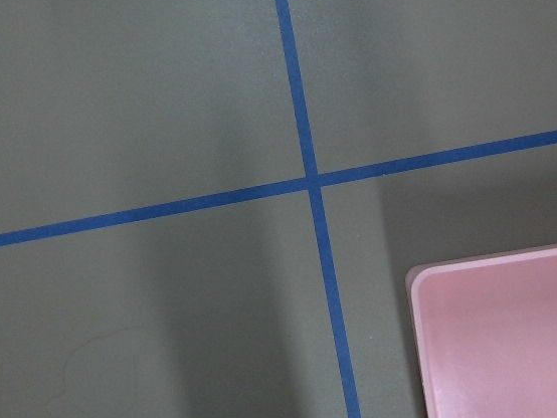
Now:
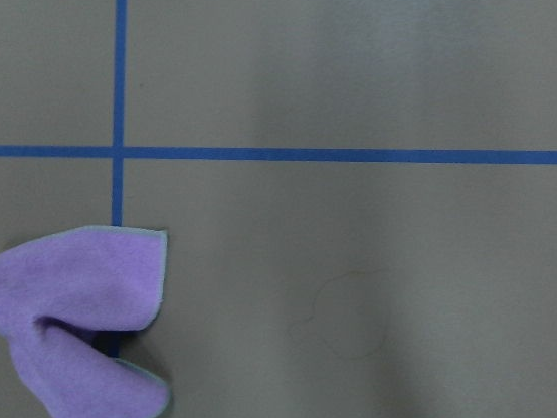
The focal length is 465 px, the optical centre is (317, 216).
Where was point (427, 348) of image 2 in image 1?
[176, 395]
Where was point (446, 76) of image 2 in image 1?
[142, 138]
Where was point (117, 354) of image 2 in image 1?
out of view
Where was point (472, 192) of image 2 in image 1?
[186, 239]
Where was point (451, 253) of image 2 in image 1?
[180, 300]
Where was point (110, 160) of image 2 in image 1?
out of view
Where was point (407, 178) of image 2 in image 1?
[126, 238]
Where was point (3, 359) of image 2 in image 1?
out of view
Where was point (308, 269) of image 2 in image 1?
[52, 344]
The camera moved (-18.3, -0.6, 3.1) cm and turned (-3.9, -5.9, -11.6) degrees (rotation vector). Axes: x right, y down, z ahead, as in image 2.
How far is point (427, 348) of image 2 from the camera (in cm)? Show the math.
Same point in image 1: (176, 395)
Lens distortion: small
With the camera's turn undone = (176, 395) rotated by (3.9, 5.9, 11.6) degrees = (201, 330)
Disparity in x = 201 − 427 = -226 px
Pixels from centre = 201 − 317 = -116 px
Depth = (focal length × move right − pixels from centre × move ahead) / disparity = (465 × (-18.3) − (-116) × 3.1) / (-226) = (-8509.5 − (-359.6)) / (-226) = -8149.9 / (-226) = 36.1 cm
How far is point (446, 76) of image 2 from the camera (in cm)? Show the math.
Same point in image 1: (142, 138)
Lens distortion: small
With the camera's turn undone = (142, 138) rotated by (3.9, 5.9, 11.6) degrees = (214, 80)
Disparity in x = 214 − 446 = -232 px
Pixels from centre = 214 − 317 = -103 px
Depth = (focal length × move right − pixels from centre × move ahead) / disparity = (465 × (-18.3) − (-103) × 3.1) / (-232) = (-8509.5 − (-319.3)) / (-232) = -8190.2 / (-232) = 35.3 cm
